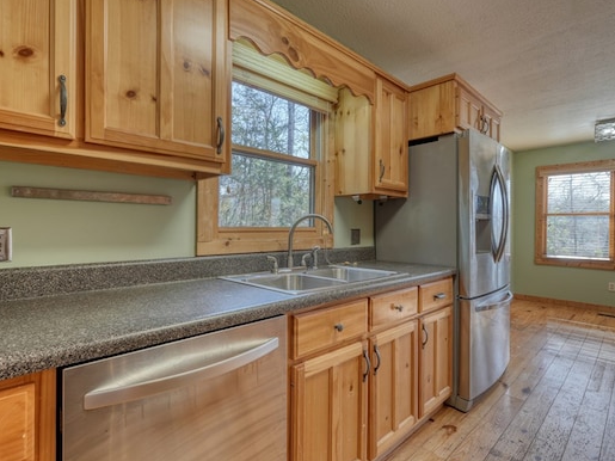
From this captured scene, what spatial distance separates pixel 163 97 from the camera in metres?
1.19

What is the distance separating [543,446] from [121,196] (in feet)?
8.04

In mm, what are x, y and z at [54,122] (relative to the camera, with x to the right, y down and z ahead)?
(-728, -310, 963)

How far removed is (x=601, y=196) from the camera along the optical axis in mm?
4695

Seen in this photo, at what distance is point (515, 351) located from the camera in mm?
3258

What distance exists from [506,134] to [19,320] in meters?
5.12

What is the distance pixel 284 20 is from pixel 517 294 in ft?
17.8

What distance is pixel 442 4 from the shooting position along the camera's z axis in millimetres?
1830

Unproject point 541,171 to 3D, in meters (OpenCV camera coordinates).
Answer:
(3.45, -0.87, 5.16)

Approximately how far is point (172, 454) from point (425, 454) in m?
1.42

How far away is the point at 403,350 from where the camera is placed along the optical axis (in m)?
1.78

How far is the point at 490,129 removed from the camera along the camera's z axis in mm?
2833

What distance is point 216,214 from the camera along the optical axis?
5.69 feet

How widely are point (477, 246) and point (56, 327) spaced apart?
7.56 ft

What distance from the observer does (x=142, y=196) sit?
1.45m

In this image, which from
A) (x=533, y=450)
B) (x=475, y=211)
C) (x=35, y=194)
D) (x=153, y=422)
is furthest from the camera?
(x=475, y=211)

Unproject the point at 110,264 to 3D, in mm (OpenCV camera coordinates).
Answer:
(-789, 136, 1348)

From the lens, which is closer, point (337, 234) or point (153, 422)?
point (153, 422)

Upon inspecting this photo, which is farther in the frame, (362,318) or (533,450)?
(533,450)

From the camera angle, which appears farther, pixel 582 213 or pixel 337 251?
pixel 582 213

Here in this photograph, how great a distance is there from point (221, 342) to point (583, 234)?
5.62 m

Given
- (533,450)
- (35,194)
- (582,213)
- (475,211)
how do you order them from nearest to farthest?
(35,194), (533,450), (475,211), (582,213)

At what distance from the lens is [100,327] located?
0.86 meters
